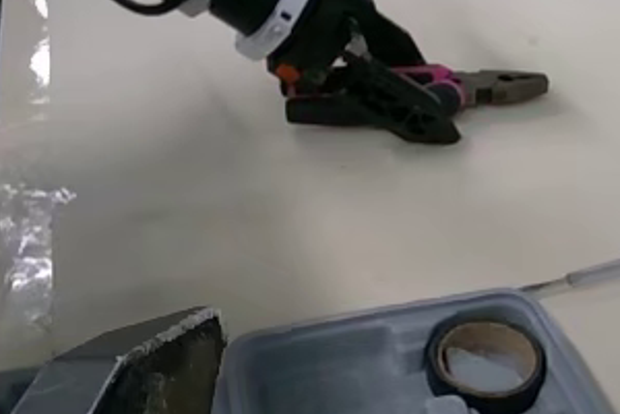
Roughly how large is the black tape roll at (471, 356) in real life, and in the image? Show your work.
Real size ≈ 4.4 cm
Edges: (431, 337), (541, 390)
Size in pixels = sqrt((541 - 431)^2 + (390 - 337)^2) = 122 px
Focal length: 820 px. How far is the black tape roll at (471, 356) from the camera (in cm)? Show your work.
Distance = focal length * real size / size in pixels = 820 * 4.4 / 122 = 29.6 cm
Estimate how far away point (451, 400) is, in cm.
27.4
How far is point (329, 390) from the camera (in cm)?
27.9
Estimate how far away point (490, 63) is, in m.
0.506
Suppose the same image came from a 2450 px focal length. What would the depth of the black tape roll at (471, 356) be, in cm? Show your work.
Distance = focal length * real size / size in pixels = 2450 * 4.4 / 122 = 88.4 cm
